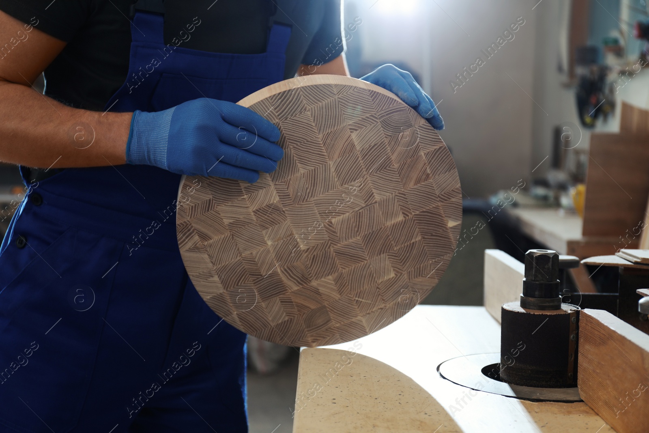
Operator: is the sanding drum thinner than 150 mm across
(Y/N)
Robot: Y
Operator: How wide is the blue work glove located at column 205, row 141, so I know how far to open the claw, in mm? Tell me briefly.
Robot: Around 90 mm, I'd say.
Operator: How long would the sanding drum be if I held it up to a ruler, in mm? Tell me briefly.
Robot: Roughly 152 mm at its longest.
Operator: Which one is less deep in the scene, the blue work glove located at column 205, row 141 or the wooden plank located at column 501, row 280? Tell me briefly.
Robot: The blue work glove is in front.
Operator: Estimate the real-world distance between the sanding drum located at column 539, row 330 and the wooden plank located at column 501, row 280. Give it in mm. Tell me briefly.
Robot: My estimate is 288 mm.
Operator: Estimate depth: the sanding drum. Give it in mm. Tell me briefly.
Robot: Depth: 889 mm.
